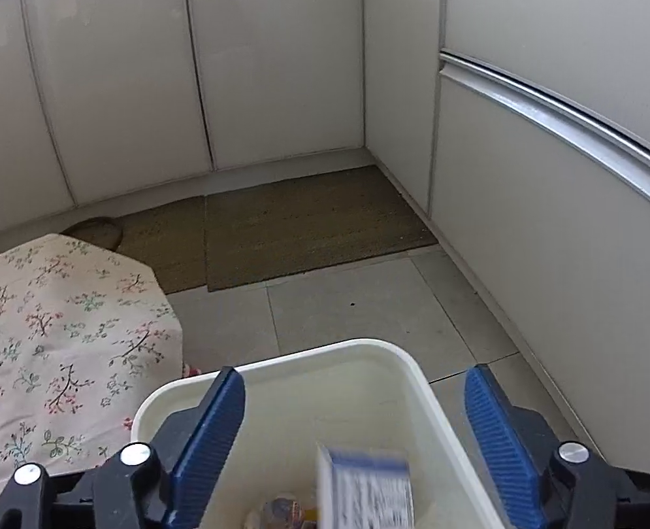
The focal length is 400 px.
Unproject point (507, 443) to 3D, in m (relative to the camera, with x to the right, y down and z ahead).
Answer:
(0.040, 0.040, 0.077)

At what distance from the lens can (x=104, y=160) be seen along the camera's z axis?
0.88m

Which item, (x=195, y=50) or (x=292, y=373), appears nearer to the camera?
(x=292, y=373)

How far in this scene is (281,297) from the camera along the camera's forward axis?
2.414 feet

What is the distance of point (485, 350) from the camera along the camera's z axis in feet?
1.98

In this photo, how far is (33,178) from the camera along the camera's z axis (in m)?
0.84

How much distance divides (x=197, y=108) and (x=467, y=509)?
93.0 centimetres

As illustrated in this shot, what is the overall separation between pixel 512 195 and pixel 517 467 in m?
0.47

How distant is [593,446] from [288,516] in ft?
1.20

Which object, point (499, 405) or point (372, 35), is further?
point (372, 35)

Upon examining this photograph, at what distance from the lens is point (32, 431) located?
0.828 ft

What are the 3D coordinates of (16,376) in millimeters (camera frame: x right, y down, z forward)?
(-298, 104, 291)

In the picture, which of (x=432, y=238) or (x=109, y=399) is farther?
(x=432, y=238)

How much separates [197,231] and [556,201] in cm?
77.3

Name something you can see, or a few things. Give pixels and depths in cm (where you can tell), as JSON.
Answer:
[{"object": "brown mat", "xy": [298, 227], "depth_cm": 90.1}, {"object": "white trash bin", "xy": [438, 484], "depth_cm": 25.9}, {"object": "floral cloth", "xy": [37, 338], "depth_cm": 32.9}, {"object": "blue-and-white carton", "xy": [367, 521]}]

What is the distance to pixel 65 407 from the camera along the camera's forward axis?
0.892 feet

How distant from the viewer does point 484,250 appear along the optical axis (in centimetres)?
57.1

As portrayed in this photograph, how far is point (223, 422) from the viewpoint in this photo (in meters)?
0.10
